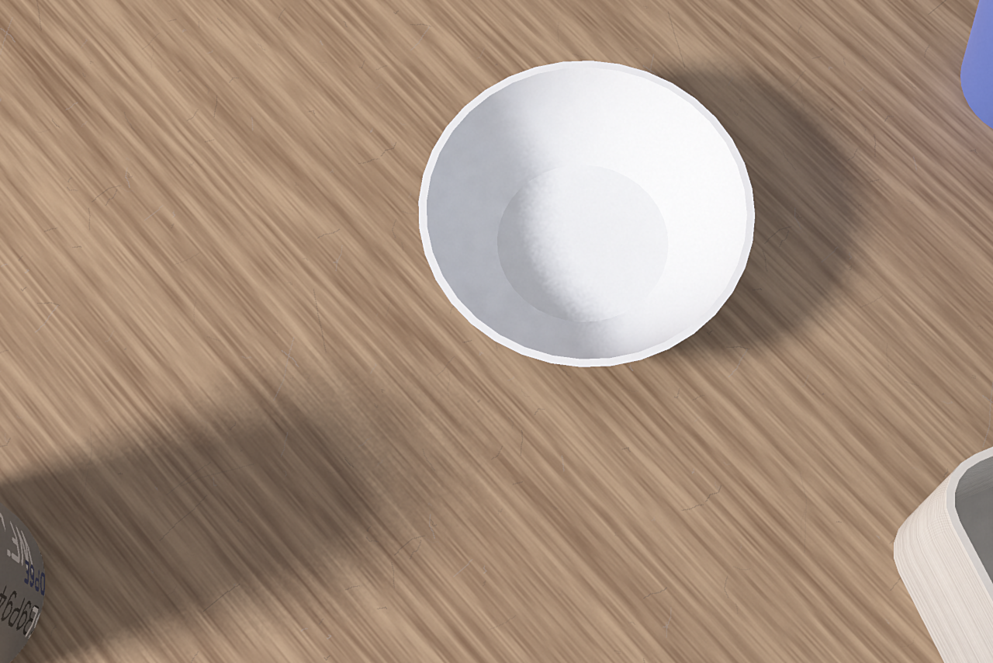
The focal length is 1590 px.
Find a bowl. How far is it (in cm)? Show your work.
Position in the image: (586, 213)
Opposite edges: (419, 213), (754, 213)
Size in pixels = 754 - 419 = 335 px
True size ≈ 12.6 cm
Depth = focal length · true size / size in pixels = 1590 · 12.6 / 335 = 59.8 cm
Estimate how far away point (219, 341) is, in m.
0.619
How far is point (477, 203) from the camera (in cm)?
62.5
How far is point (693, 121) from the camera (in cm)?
61.6
